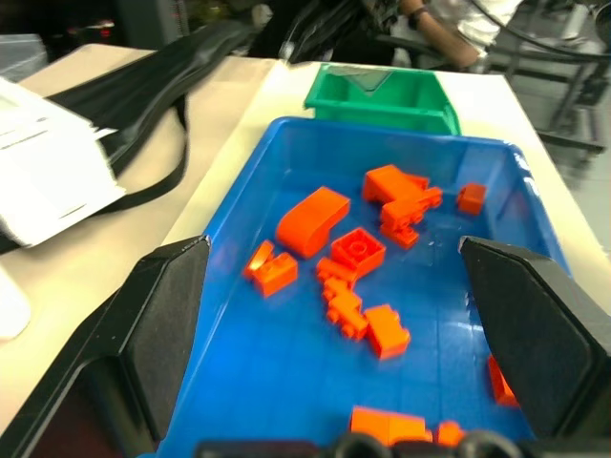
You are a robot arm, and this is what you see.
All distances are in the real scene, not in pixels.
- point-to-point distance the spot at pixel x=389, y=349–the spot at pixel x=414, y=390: 2.7 centimetres.
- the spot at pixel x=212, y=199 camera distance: 36.3 centimetres.
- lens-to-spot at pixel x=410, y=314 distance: 26.6 centimetres.
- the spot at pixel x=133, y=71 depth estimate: 53.1 centimetres.
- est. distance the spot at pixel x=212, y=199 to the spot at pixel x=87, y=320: 30.6 centimetres.
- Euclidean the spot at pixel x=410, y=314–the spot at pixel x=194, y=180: 24.8 centimetres.
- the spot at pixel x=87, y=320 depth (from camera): 6.5 centimetres.
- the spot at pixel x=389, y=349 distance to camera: 23.4 centimetres.
